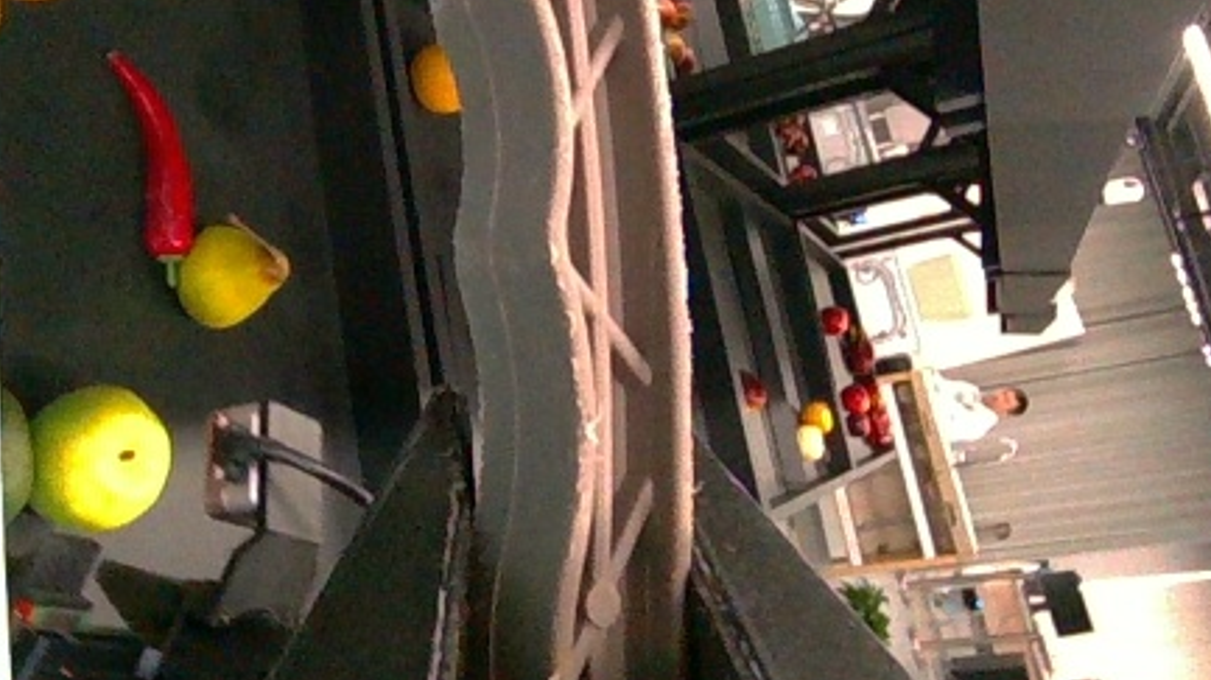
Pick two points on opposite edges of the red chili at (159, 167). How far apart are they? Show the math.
Physical span ~ 13.1 cm
Endpoints: (140, 72), (178, 255)
Apparent span = sqrt((178 - 140)**2 + (255 - 72)**2) = 187 px
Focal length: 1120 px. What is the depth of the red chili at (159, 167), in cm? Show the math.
Depth = focal length * physical span / apparent span = 1120 * 13.1 / 187 = 78.5 cm
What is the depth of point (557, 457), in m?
0.074
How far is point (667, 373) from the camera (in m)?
0.080
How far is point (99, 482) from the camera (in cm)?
57.7
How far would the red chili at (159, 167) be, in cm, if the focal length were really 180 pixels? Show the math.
Depth = focal length * physical span / apparent span = 180 * 13.1 / 187 = 12.6 cm
